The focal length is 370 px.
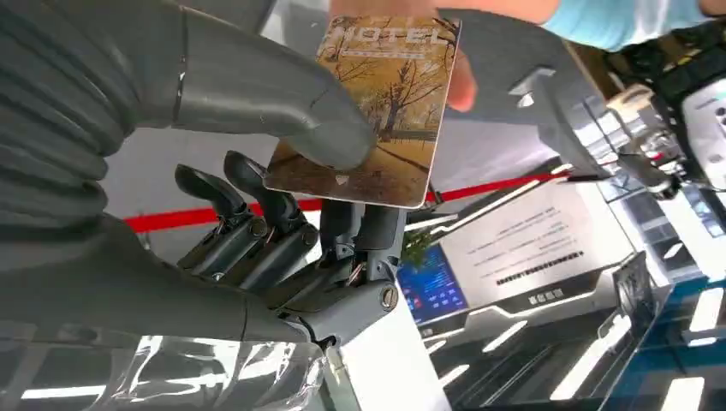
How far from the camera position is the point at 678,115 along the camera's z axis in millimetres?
1523

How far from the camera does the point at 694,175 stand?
1589 mm

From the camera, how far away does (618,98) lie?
189.7 centimetres

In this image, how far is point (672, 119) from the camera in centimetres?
155.5

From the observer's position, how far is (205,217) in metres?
1.08

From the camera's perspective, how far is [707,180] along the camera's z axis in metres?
1.55
